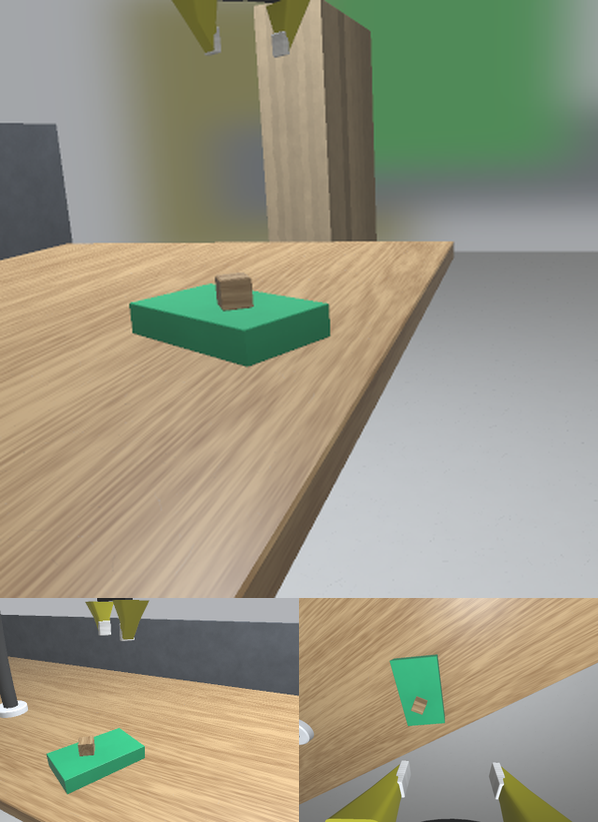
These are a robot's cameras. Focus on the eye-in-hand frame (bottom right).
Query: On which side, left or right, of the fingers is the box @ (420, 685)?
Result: Left
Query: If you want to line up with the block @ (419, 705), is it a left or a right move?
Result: Left
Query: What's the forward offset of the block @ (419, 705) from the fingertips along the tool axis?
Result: 0.20 metres
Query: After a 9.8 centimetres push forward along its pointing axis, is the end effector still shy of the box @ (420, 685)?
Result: Yes
